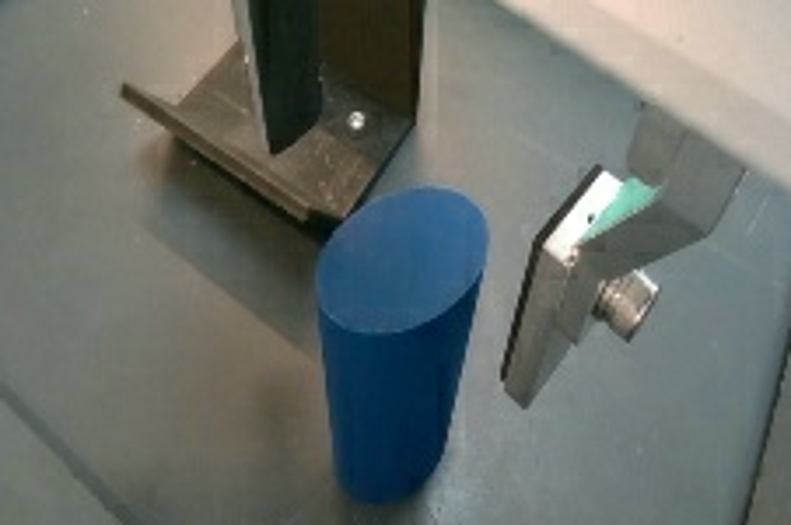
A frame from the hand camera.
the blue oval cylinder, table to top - 10.0 cm
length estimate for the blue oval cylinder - 10.4 cm
